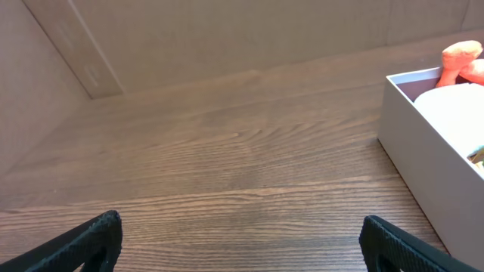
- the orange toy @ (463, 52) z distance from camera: 23.7 cm
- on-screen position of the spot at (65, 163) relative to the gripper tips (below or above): Above
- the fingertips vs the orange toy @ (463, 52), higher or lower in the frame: Lower
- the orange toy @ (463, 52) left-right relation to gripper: Right
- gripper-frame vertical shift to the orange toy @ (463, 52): 4.2 cm up
